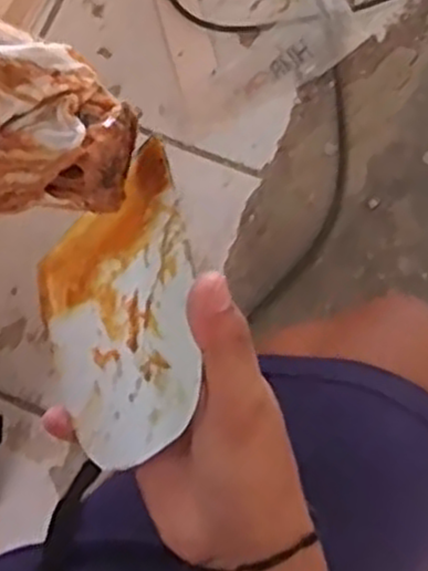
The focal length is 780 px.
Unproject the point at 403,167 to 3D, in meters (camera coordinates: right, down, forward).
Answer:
(0.196, -0.122, 0.787)

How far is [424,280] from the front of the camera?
769mm

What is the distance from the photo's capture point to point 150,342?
0.34m

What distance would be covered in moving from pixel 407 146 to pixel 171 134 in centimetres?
25.1

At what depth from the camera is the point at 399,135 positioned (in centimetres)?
78.8

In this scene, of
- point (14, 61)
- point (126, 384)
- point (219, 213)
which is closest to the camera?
point (14, 61)

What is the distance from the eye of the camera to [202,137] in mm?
821

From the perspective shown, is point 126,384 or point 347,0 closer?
point 126,384

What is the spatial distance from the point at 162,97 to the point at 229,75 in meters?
0.08

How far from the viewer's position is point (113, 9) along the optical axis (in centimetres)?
85.0

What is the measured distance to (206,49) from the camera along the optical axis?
0.83m

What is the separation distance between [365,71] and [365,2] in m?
0.09

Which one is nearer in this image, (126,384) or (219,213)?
(126,384)

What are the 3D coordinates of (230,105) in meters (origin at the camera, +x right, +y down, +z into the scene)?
(0.017, -0.194, 0.819)

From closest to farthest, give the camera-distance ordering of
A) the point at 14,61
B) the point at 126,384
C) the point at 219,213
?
1. the point at 14,61
2. the point at 126,384
3. the point at 219,213

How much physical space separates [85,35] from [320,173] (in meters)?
0.31

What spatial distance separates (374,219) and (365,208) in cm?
1.4

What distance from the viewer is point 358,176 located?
789 mm

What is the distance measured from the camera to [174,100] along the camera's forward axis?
32.56 inches

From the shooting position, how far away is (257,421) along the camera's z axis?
31.3 centimetres

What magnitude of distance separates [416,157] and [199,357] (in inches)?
21.47

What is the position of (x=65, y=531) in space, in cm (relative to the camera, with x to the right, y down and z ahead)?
(-9.0, 14.8, 51.8)
